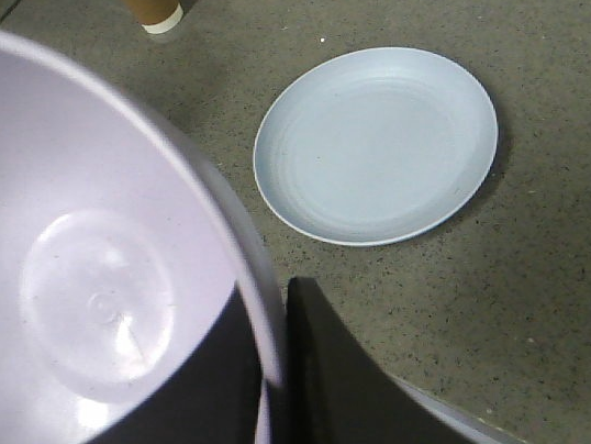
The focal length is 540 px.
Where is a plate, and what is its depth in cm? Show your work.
Pixel: (375, 146)
Edges: (255, 146), (495, 146)
Size in the image = 495 − 255 = 240 px
Real size ≈ 22.1 cm
Distance = focal length × real size / size in the image = 540 × 22.1 / 240 = 49.7 cm
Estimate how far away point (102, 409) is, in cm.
16.0
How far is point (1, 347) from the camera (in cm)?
16.2
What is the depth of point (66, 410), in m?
0.160
